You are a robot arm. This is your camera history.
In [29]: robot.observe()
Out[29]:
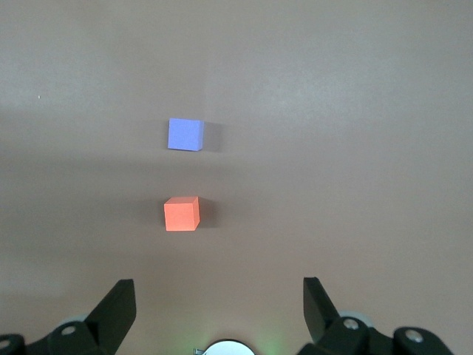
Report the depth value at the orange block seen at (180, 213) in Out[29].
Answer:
About 0.607 metres.
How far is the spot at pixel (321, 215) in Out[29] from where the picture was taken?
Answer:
About 0.651 metres.
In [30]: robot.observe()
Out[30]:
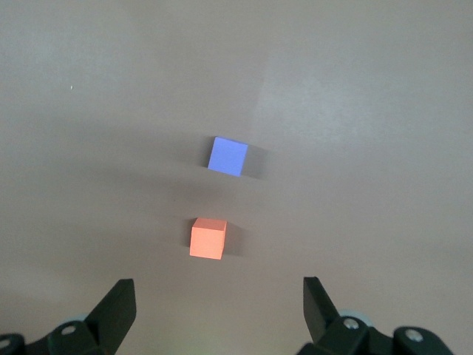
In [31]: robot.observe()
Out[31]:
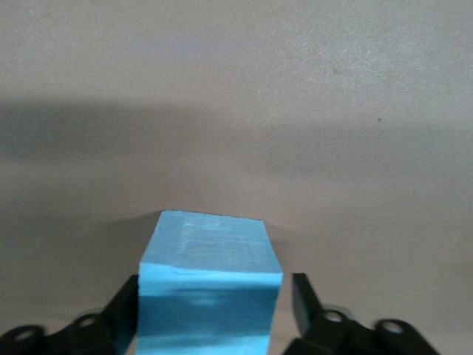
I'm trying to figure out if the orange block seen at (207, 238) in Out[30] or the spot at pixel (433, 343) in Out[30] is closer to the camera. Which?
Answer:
The spot at pixel (433, 343) in Out[30].
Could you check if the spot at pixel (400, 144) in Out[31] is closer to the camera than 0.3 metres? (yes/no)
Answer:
Yes.
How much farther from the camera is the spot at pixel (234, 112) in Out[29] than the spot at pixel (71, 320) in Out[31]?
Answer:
0.431 metres.
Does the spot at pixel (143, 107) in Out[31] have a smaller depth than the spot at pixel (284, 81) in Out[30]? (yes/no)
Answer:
Yes.
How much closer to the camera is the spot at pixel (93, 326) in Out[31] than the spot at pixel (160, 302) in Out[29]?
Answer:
0.614 metres.
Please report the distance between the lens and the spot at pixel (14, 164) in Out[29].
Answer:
About 0.667 metres.
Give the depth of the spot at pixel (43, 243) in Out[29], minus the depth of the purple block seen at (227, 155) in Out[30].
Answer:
0.180 metres.
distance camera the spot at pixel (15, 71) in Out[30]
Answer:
About 0.574 metres.
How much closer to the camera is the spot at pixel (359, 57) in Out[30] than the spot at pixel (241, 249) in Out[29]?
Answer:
0.147 metres.
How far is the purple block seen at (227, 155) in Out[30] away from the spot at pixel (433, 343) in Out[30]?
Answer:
About 0.450 metres.
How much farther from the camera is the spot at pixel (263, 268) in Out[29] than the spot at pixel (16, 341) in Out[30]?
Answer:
0.588 metres.
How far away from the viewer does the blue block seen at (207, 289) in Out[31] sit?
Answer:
About 0.122 metres.
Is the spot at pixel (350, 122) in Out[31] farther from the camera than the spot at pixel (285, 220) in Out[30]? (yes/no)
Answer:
No.
